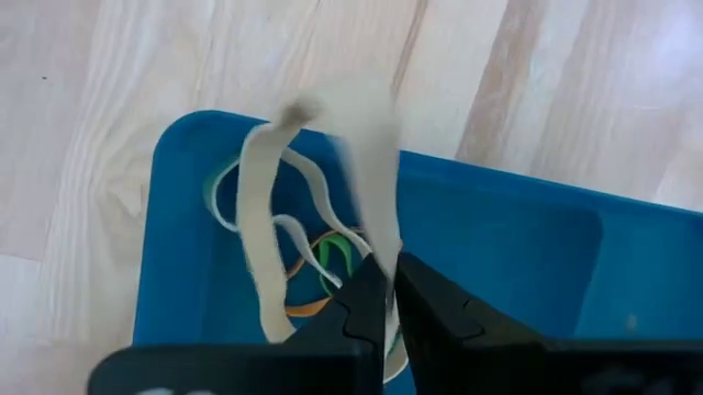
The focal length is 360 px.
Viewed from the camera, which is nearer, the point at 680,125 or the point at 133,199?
the point at 133,199

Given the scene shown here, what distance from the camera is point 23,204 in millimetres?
166

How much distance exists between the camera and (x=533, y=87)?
0.200 meters

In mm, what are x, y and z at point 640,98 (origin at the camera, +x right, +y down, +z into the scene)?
(173, -62, 213)

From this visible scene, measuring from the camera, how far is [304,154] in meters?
0.181

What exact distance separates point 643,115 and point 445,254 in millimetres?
149

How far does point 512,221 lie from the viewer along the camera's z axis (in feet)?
0.690

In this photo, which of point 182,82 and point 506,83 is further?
point 506,83

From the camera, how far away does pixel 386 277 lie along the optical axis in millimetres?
88

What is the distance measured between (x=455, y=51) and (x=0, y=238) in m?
0.243

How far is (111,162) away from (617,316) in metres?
0.309

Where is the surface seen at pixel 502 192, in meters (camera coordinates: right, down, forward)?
(0.086, -0.005, 0.206)

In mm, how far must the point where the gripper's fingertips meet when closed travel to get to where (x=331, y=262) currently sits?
89

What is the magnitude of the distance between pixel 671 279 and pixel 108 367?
0.261m

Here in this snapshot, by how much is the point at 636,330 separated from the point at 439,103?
19.8 centimetres

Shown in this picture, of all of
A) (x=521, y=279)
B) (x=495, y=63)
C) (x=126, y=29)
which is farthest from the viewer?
(x=521, y=279)

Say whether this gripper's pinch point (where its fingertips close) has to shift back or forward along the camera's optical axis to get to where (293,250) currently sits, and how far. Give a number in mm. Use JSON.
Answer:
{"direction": "forward", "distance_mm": 80}

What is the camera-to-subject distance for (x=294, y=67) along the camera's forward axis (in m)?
0.177

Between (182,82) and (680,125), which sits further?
(680,125)

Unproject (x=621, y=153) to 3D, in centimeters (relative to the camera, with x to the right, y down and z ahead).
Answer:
(16.4, -3.0, 21.6)

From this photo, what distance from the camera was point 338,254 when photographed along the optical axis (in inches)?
7.64

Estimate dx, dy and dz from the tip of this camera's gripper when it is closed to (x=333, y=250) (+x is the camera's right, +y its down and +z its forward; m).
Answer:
(-0.021, 0.008, 0.084)

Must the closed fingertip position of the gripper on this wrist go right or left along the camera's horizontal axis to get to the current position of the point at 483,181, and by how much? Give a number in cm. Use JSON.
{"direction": "right", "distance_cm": 6.3}

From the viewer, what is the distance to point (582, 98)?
0.206 meters

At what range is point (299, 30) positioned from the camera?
0.175 meters

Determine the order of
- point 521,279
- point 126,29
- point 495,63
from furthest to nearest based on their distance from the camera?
point 521,279, point 495,63, point 126,29

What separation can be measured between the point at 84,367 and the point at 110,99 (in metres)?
0.137
